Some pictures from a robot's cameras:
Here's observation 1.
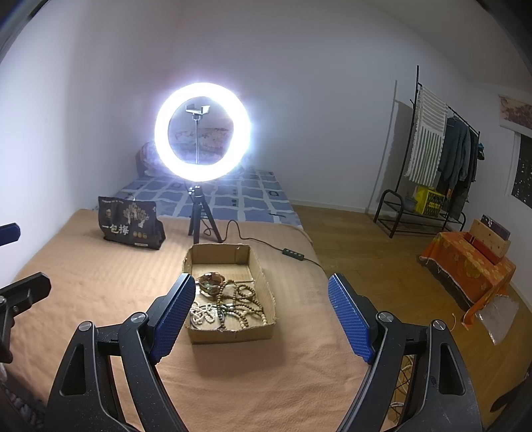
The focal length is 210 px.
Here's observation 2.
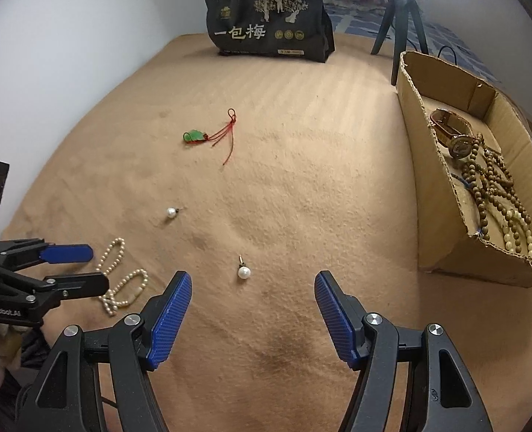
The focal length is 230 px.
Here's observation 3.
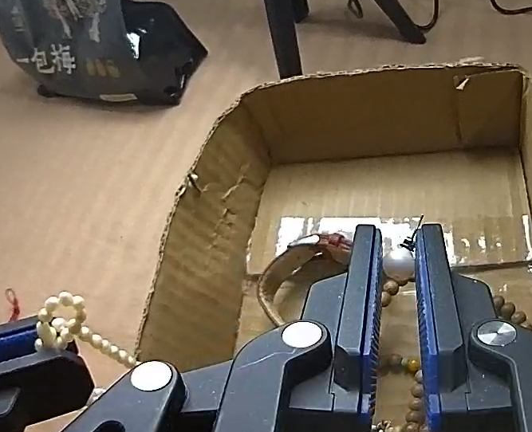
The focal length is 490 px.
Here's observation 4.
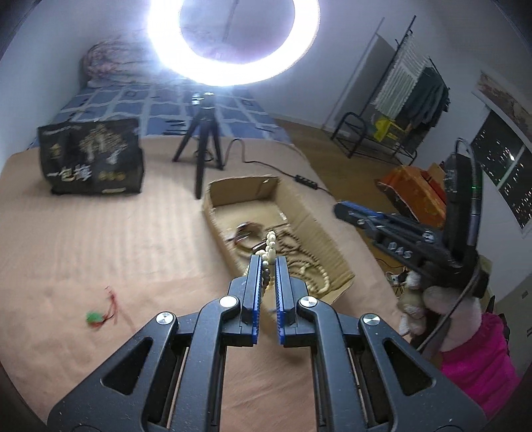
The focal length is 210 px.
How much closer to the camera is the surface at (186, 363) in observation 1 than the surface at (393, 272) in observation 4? 0.64 m
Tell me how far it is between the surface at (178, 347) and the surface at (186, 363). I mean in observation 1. 0.04 m
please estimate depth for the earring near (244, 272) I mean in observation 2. 0.15 m
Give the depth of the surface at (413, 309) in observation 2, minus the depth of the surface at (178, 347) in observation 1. -0.18 m
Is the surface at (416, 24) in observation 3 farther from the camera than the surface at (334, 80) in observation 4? No
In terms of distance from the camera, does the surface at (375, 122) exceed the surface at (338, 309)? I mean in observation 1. Yes
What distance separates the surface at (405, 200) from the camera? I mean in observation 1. 1.60 m
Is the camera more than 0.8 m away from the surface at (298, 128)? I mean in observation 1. Yes
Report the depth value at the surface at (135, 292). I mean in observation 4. 0.23 m
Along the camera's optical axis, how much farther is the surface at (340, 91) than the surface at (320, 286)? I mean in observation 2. 0.13 m
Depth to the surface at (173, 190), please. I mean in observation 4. 0.38 m
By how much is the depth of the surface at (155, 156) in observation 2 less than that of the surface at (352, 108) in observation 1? 1.33 m
